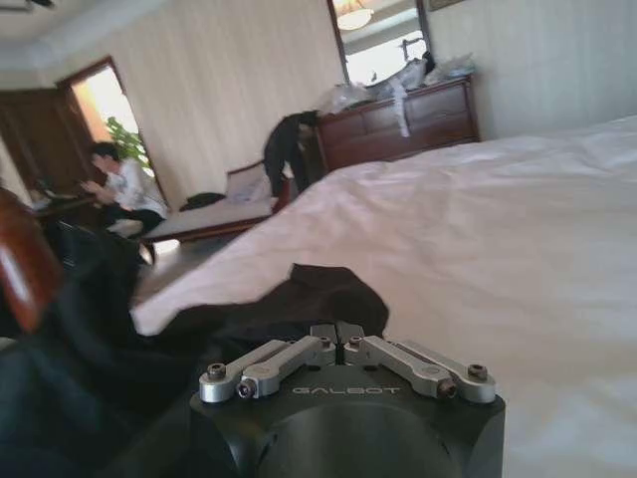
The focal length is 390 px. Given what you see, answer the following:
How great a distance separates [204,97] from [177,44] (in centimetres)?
54.4

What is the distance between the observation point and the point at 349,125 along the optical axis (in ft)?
9.647

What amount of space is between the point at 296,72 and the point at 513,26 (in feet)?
5.628

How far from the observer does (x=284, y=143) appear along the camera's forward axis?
2807 mm

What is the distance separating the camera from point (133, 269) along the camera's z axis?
1.092 feet

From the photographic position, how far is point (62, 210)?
3.001m

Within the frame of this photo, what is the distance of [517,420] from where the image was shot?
0.812 feet

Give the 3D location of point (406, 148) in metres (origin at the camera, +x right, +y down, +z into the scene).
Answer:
(0.672, -0.682, 2.838)

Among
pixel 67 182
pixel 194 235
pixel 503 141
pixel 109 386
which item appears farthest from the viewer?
pixel 67 182

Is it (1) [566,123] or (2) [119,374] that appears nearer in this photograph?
(2) [119,374]

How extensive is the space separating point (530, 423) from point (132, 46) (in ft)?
15.310

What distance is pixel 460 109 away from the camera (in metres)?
2.627

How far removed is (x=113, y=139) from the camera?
4643 millimetres

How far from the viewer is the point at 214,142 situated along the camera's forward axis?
397.0 centimetres

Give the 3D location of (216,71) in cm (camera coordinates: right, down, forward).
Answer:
(-93.1, -163.1, 369.0)

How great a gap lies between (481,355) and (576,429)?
95 mm

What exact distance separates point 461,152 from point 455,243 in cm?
82.8

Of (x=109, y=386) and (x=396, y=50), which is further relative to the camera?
(x=396, y=50)

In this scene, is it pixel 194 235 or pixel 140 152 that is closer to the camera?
pixel 194 235

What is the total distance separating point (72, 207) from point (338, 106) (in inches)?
88.66

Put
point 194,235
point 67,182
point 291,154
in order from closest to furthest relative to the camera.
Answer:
point 291,154 → point 194,235 → point 67,182

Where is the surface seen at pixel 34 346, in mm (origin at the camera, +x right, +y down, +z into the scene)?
(-192, 71, 265)

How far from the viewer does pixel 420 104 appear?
2.701 meters
